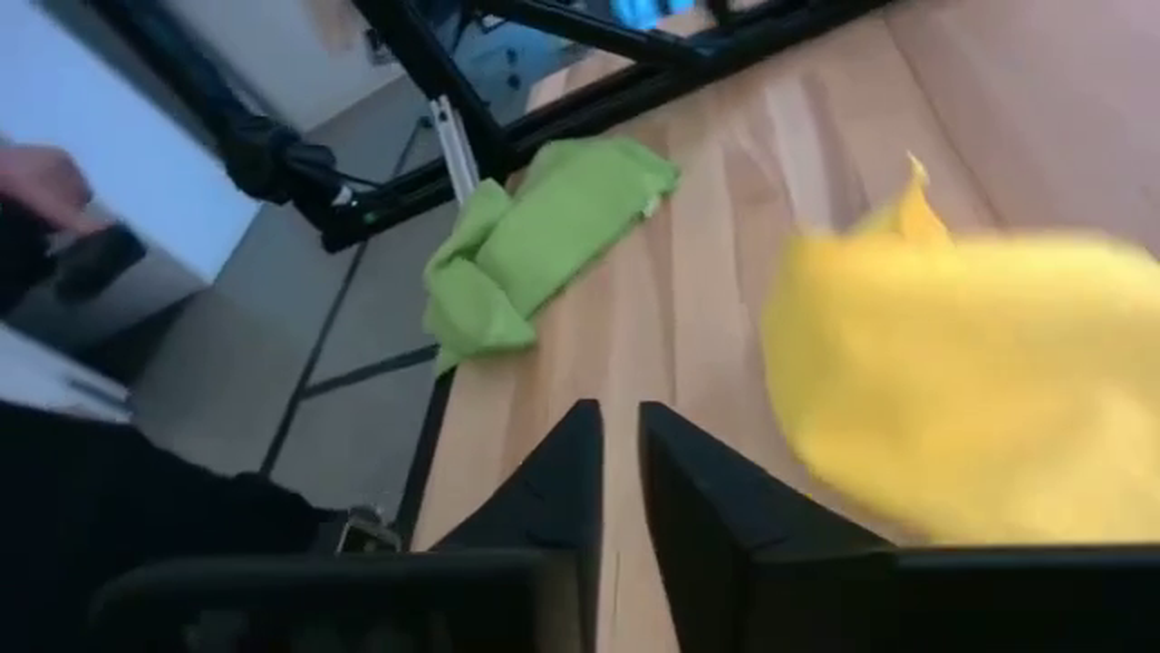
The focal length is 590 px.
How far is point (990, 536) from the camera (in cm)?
23.3
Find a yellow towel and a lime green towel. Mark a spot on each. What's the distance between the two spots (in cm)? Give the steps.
Yellow towel: at (965, 398), depth ≈ 25.4 cm
Lime green towel: at (530, 236), depth ≈ 49.2 cm
Difference across the image ≈ 23.2 cm
Depth difference = 49.2 − 25.4 = 23.8 cm
Straight-line distance = √(difference across the image² + depth difference²) = √(23.2² + 23.8²) = 33.2 cm
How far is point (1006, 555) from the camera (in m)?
0.04
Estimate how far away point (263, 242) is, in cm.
360.7
